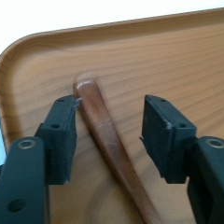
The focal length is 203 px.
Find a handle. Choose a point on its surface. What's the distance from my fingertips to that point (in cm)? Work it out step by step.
Where the fingertips would meet: at (115, 115), depth ≈ 11.2 cm
Handle: at (105, 130), depth ≈ 11.8 cm
Forward = object depth − fingertip depth = 11.8 − 11.2 = 0.6 cm
Right of the fingertips ≈ -0.5 cm
Down from the fingertips ≈ 0.9 cm
Straight-line distance = √(forward² + right² + down²) = √(0.6² + (-0.5)² + 0.9²) = 1.2 cm
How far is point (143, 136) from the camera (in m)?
0.117
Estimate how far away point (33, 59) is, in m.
0.134
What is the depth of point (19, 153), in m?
0.068
